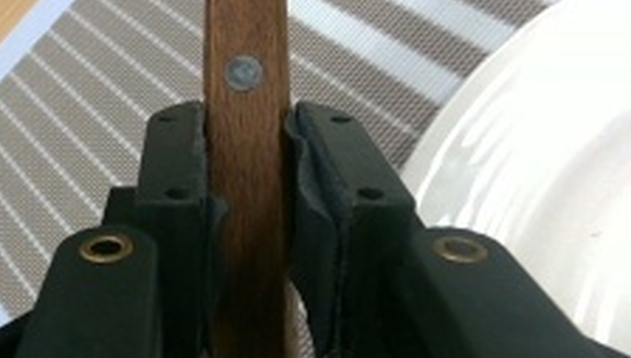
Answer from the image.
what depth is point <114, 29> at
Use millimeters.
Maybe 243 millimeters.
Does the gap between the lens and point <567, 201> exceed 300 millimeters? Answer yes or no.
no
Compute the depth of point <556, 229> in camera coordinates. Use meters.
0.16 meters from the camera.
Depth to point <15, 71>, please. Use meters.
Roughly 0.25 meters from the viewpoint.
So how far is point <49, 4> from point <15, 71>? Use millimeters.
Looks like 35 millimeters.
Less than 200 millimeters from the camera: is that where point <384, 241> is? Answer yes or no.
yes
